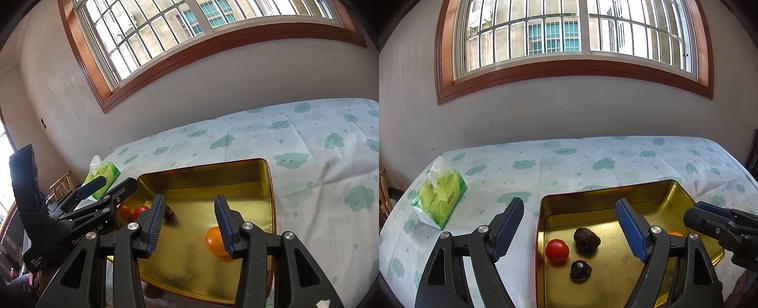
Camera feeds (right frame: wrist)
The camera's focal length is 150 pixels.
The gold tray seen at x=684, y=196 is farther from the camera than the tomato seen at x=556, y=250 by 3.1 centimeters.
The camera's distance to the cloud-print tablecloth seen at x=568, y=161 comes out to 37.7 centimeters.
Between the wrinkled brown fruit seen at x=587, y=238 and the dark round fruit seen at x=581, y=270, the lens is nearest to the dark round fruit.
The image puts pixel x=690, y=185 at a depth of 24.9 centimeters.
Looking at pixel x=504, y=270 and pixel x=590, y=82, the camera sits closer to pixel x=504, y=270.
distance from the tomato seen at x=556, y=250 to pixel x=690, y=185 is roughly 31.8 centimeters
